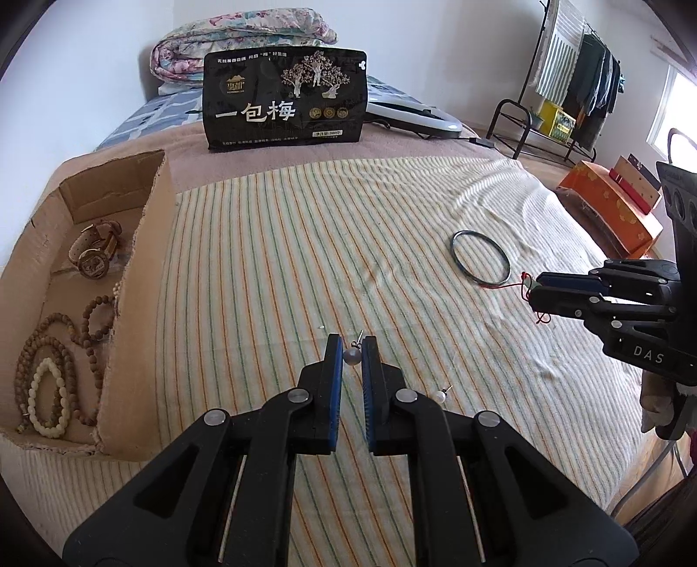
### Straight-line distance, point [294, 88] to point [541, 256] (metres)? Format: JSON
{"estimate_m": 0.389}

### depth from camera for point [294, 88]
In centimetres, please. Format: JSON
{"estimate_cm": 30.3}

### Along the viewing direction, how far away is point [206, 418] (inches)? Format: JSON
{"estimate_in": 2.5}

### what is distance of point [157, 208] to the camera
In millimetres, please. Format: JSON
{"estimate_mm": 163}

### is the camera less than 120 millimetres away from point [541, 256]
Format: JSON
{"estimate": false}

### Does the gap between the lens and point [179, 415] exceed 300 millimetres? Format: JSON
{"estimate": false}

